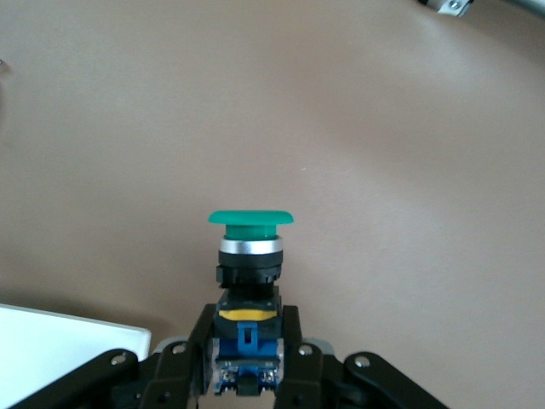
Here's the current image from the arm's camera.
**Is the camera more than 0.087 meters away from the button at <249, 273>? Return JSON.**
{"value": true}

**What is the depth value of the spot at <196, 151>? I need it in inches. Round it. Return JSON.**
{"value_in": 15}

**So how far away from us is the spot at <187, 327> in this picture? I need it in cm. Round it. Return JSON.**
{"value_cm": 35}

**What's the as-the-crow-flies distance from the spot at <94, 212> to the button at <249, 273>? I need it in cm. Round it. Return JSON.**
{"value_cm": 31}

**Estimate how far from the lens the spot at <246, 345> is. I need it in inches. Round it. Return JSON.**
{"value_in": 5}

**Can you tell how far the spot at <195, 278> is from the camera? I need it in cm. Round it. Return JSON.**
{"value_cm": 35}

